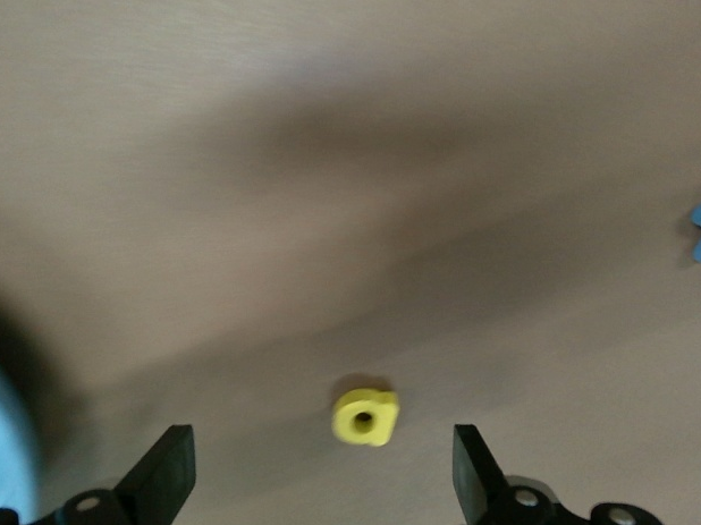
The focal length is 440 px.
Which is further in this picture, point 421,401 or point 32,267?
point 421,401

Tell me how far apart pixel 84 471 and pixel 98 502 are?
0.365 feet

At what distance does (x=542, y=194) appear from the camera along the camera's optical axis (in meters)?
0.159

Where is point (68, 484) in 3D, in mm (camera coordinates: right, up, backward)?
(-125, -99, -193)

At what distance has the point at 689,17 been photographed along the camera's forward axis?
0.461 feet

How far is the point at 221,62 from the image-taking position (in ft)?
0.449

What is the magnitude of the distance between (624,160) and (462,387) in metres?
0.109

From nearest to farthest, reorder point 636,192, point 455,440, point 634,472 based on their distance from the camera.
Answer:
point 455,440 → point 636,192 → point 634,472

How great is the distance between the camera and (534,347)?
0.184 meters

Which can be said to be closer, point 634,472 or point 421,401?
point 421,401

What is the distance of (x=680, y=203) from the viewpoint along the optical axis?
0.538ft

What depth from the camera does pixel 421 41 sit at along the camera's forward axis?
0.138 meters

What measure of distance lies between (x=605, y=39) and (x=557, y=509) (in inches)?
5.52

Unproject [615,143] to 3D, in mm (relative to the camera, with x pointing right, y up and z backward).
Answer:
(94, 42, -154)

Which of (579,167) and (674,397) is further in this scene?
(674,397)

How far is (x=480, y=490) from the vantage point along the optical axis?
11.5cm

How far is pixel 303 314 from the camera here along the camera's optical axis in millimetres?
172

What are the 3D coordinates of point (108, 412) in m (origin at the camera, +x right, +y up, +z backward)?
(-0.101, -0.062, -0.181)

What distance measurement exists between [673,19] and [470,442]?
14.9 centimetres

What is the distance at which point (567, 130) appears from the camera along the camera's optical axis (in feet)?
0.497

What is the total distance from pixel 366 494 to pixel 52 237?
0.575ft

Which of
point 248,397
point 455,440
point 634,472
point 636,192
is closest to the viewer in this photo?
point 455,440

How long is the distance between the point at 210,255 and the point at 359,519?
0.503 feet
